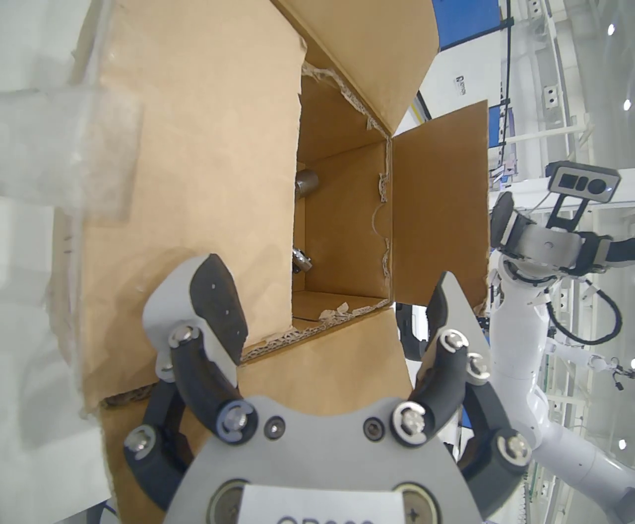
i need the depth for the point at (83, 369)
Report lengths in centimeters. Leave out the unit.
8
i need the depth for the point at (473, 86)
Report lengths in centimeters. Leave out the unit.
272
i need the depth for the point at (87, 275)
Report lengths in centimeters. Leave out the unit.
8
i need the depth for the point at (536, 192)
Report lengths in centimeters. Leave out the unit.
461
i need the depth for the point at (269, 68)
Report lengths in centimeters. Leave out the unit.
14
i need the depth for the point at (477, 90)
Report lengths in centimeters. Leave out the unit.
276
